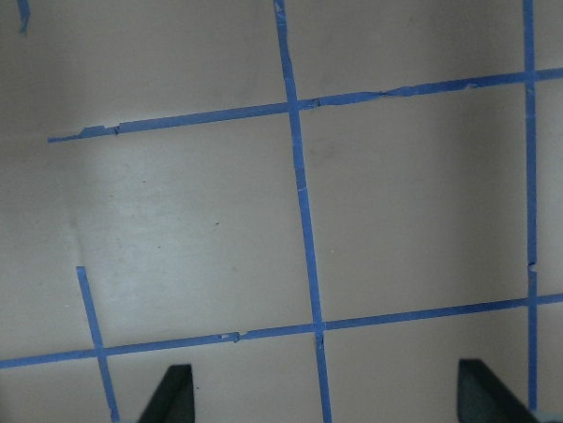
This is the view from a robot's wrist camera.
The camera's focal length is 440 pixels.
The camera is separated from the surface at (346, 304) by 48.0 centimetres.
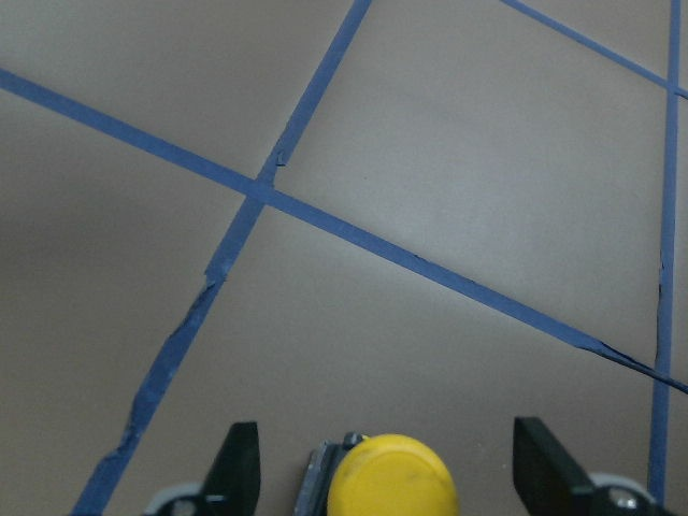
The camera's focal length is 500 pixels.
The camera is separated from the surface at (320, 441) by 21.6 centimetres.
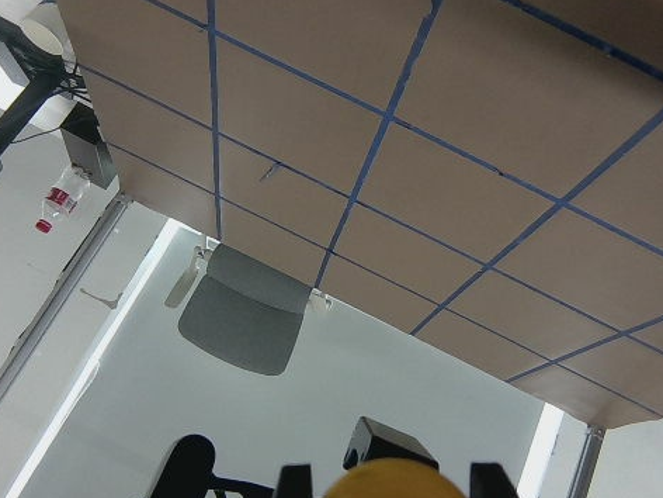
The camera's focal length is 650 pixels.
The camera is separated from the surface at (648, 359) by 106.3 centimetres.
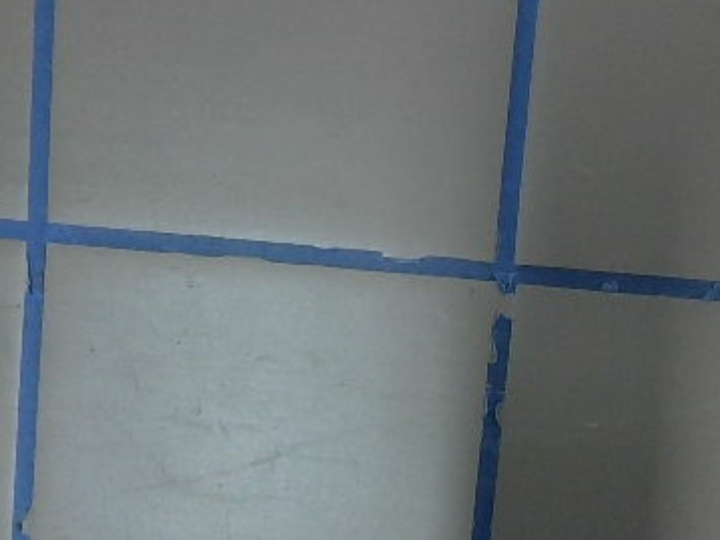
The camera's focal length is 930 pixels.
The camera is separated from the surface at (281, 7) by 46.9 centimetres.
